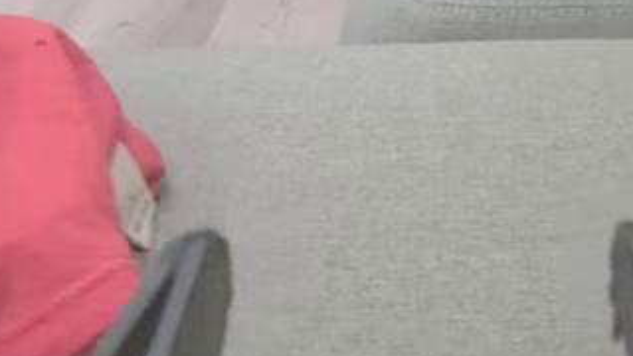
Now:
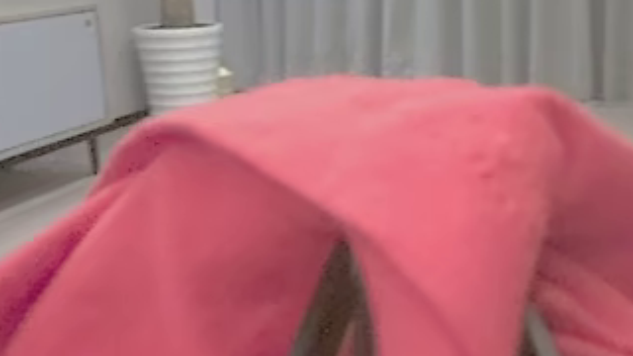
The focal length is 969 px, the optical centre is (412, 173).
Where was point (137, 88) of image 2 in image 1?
out of view
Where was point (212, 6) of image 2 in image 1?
out of view
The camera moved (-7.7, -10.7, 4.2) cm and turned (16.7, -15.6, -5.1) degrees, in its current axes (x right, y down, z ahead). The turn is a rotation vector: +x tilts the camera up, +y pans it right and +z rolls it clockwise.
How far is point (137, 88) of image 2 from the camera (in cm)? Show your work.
Match in image 1: out of view, so can't triangulate
Estimated depth ≈ 361.6 cm
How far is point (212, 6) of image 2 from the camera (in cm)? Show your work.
Match in image 1: out of view, so can't triangulate
Estimated depth ≈ 426.3 cm
